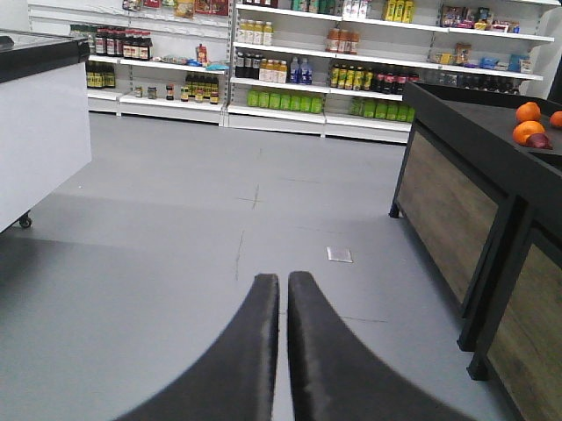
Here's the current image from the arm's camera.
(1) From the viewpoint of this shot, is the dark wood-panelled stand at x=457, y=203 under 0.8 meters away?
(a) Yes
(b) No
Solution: b
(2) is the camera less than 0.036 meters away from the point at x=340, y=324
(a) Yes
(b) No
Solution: b
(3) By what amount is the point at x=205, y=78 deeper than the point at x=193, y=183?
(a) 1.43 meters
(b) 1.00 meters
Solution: a
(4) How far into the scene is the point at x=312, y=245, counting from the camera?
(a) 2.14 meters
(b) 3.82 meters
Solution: a
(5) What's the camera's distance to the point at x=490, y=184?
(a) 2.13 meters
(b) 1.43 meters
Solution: b
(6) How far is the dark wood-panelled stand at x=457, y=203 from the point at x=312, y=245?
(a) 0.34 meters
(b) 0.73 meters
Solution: b
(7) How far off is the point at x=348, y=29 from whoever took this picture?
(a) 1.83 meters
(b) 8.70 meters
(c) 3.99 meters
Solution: c
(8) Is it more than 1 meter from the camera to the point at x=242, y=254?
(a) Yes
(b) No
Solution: a
